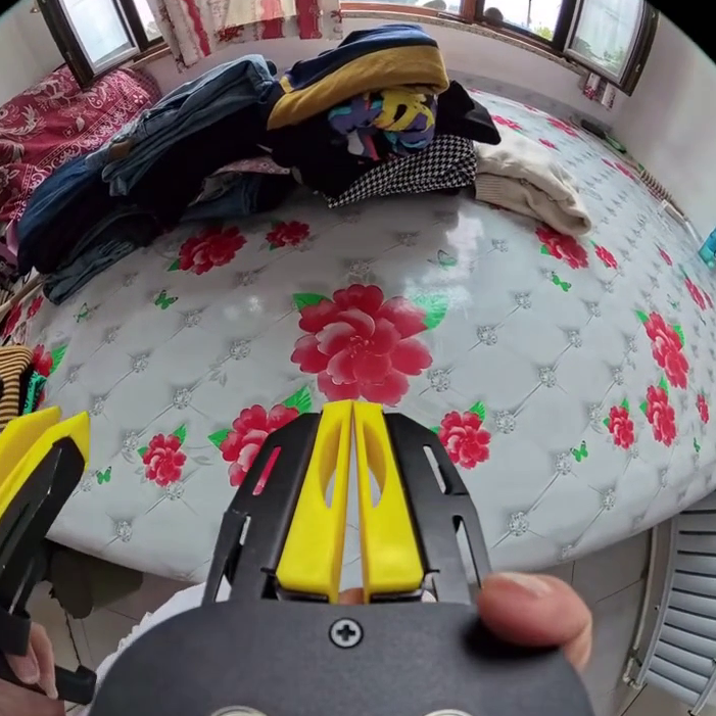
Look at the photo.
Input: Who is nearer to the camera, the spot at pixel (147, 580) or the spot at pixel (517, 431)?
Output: the spot at pixel (517, 431)
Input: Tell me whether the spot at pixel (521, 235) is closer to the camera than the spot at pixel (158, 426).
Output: no
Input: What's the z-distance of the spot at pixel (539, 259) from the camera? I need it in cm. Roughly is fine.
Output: about 59 centimeters
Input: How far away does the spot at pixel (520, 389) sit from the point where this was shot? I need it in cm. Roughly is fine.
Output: about 45 centimeters
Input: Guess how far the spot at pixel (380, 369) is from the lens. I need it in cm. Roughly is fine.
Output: about 46 centimeters
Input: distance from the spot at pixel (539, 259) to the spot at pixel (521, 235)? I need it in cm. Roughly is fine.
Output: about 8 centimeters
